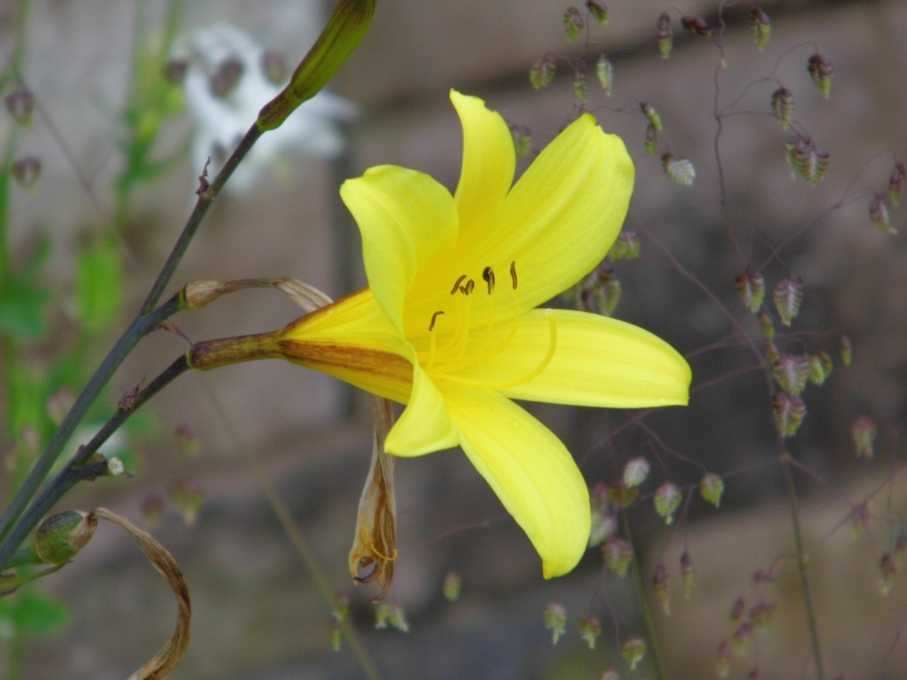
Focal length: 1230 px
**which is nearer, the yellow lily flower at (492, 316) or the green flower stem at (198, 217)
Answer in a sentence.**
Of the two, the yellow lily flower at (492, 316) and the green flower stem at (198, 217), the one nearest the camera is the green flower stem.

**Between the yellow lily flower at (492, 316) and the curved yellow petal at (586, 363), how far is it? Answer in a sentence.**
The estimated distance from the yellow lily flower at (492, 316) to the curved yellow petal at (586, 363) is 22 millimetres.

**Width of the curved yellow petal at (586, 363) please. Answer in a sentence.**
The curved yellow petal at (586, 363) is roughly 19 millimetres across.

